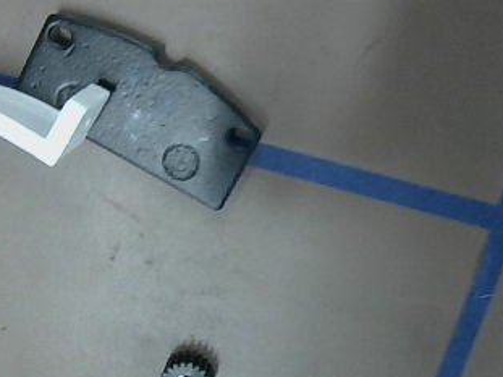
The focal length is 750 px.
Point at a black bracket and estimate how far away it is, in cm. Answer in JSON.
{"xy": [165, 118], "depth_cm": 28.0}
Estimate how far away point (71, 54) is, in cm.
27.5
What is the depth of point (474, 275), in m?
0.30
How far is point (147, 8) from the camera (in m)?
0.28
